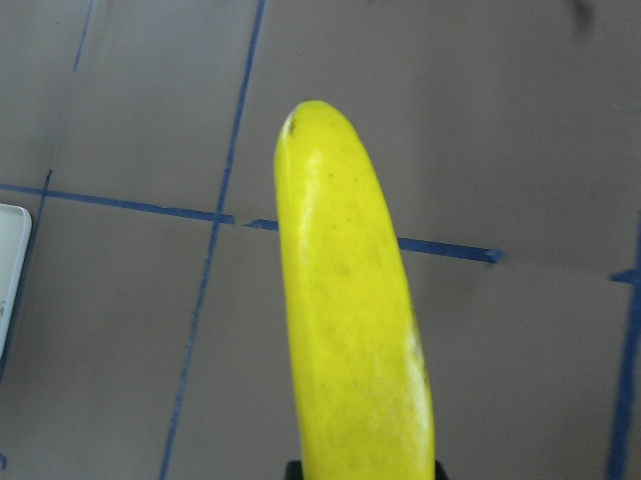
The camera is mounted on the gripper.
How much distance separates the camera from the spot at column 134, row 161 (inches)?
25.4 inches
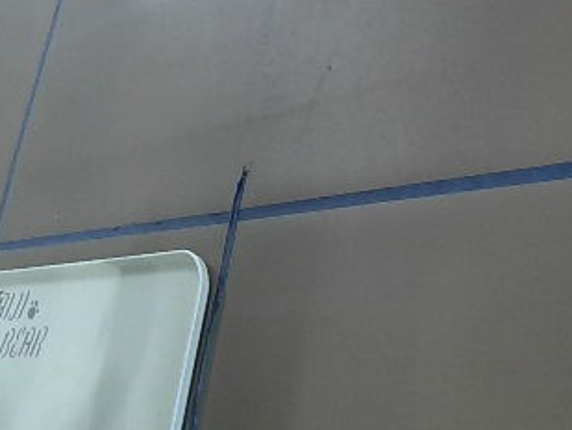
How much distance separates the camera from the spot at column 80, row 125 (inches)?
35.5 inches
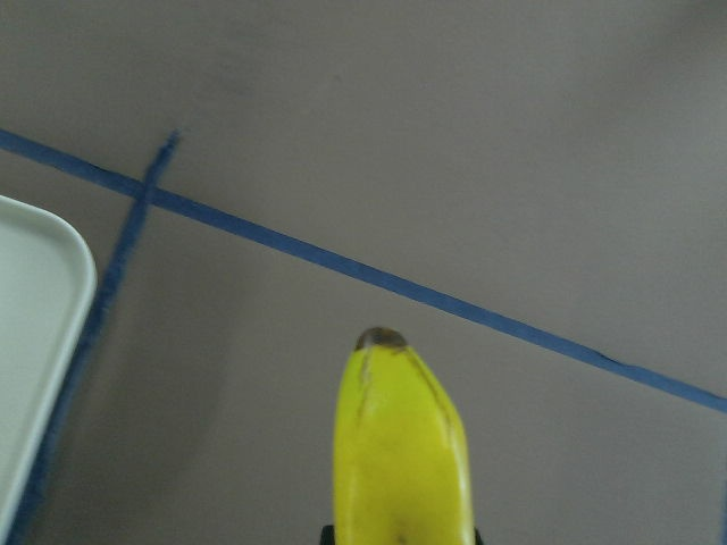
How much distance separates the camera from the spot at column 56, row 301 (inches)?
10.7 inches
